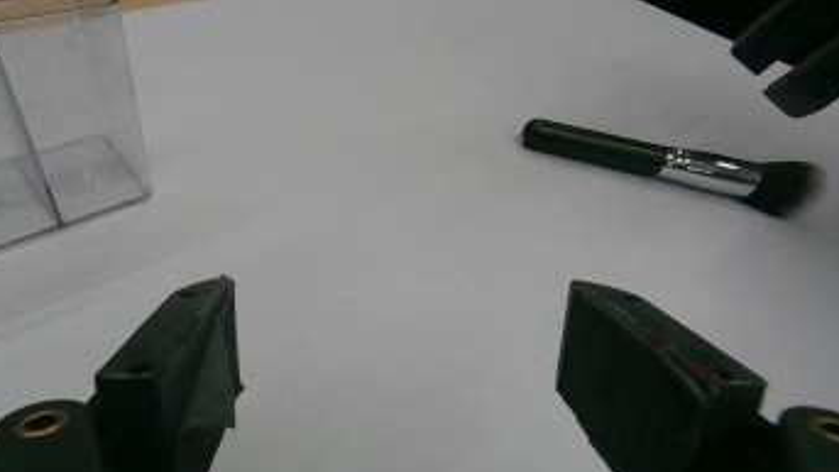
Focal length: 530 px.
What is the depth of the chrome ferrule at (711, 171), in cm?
27.9
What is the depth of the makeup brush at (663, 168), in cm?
28.0
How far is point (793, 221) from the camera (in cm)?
30.1
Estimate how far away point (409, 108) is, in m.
0.33
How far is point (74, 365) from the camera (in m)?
0.18
